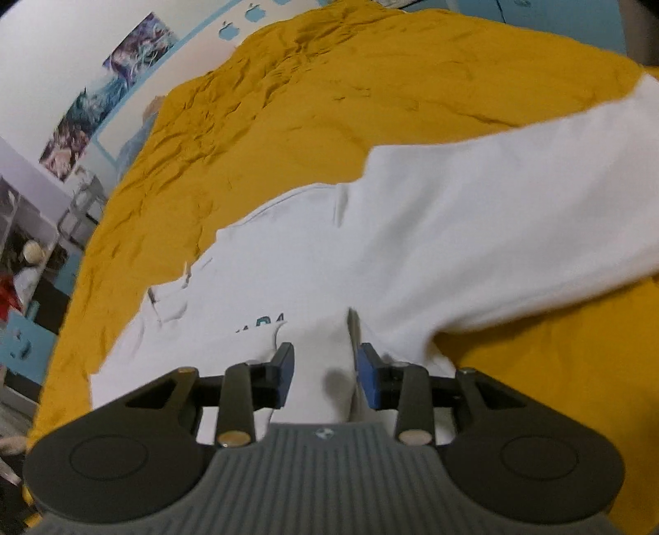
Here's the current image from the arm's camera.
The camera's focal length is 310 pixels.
**Question:** What's farther from the viewpoint: the shirt located at (371,255) or the bedspread located at (371,82)?
**Answer:** the bedspread

**Question:** Report the depth value at the spot at pixel (435,212). Use mm. Roughly is fine.
**Answer:** 207 mm

**Question:** Estimate how far from the lens the spot at pixel (284,152) is. Use mm. Roughly is fine.
**Answer:** 430 mm

**Question:** Along the viewing direction, how far away is the spot at pixel (505,145) (mm)? Roughly is fine.
**Answer:** 202 mm

**Question:** Between the shirt located at (371,255) and the bedspread located at (371,82), what's the distance (mm)? Roughly is fine.
**Answer:** 358 mm

**Question:** Tell me the distance from the viewpoint to the spot at pixel (392,319). Use mm. Roughly is fine.
**Answer:** 182 mm

